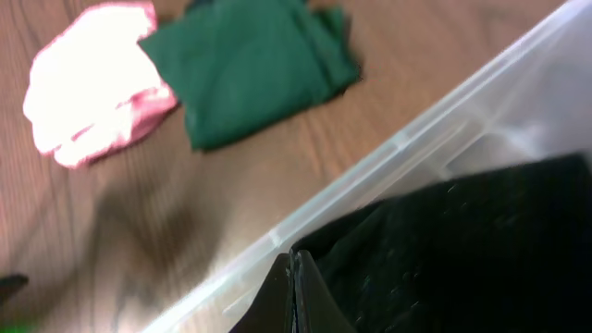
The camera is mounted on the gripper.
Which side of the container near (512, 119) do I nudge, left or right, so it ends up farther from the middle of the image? left
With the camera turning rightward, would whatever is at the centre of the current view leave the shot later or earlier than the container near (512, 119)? earlier
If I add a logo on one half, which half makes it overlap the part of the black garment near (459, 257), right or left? right
